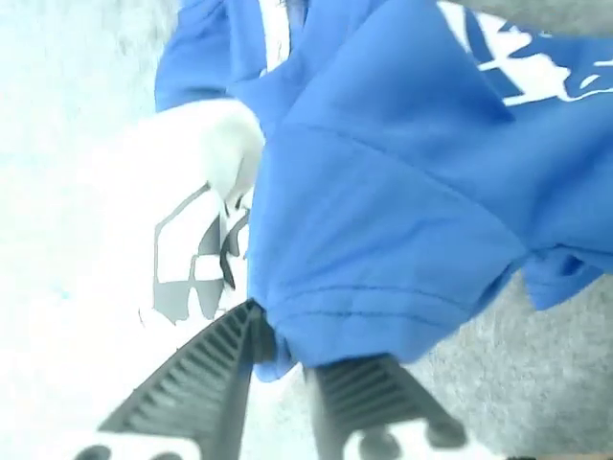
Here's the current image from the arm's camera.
is the spot at [155, 429] nearer to camera compared to the spot at [557, 27]
Answer yes or no. -> Yes
I want the one farther from the camera, the spot at [458, 403] or the spot at [184, 356]. -> I'd go with the spot at [458, 403].
Depth comparison between the spot at [582, 33] and the spot at [144, 55]: which is farther? -> I think the spot at [144, 55].
What's the range from the camera to the spot at [137, 55]? No need to be exact. -> 25 centimetres from the camera.
Estimate how far the spot at [137, 55] lies from the spot at [184, 356] in the physical scene. No need to be exact. -> approx 21 centimetres
For the log: distance between the spot at [155, 429] and the spot at [582, 33]? No need to be exact. -> Best guess: 25 centimetres.
